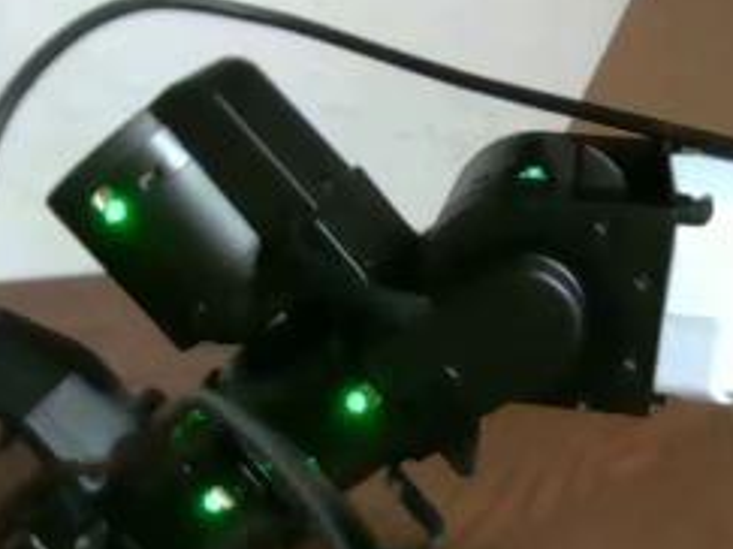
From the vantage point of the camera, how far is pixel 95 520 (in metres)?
0.307

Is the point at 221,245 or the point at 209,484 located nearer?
the point at 221,245

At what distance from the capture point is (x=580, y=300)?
0.807 feet

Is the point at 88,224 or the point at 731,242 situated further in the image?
the point at 88,224

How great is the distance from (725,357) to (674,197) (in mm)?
44

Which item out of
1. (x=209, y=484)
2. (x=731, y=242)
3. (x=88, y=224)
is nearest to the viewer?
(x=731, y=242)

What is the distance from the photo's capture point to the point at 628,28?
1.081 meters

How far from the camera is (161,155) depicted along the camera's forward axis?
26.3 centimetres

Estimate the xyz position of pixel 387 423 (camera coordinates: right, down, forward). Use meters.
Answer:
(0.006, 0.042, 0.276)

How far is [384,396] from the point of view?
27.2 centimetres

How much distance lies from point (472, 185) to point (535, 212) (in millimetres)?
41

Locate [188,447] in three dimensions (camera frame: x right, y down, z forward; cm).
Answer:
(-5.4, 5.4, 30.4)

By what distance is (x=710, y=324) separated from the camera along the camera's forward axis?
0.248 metres

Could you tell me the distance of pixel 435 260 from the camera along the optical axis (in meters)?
0.273

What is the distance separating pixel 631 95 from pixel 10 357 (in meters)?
0.895

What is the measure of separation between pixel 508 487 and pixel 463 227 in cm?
52.6

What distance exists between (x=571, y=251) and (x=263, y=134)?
0.089 meters

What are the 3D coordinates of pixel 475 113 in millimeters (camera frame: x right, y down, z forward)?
(112, -163, 1008)

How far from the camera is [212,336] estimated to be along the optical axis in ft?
0.912

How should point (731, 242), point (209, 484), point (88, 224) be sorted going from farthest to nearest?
point (209, 484), point (88, 224), point (731, 242)

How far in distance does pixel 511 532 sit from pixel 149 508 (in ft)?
1.489

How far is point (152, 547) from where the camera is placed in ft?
1.009

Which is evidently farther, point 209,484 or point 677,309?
point 209,484
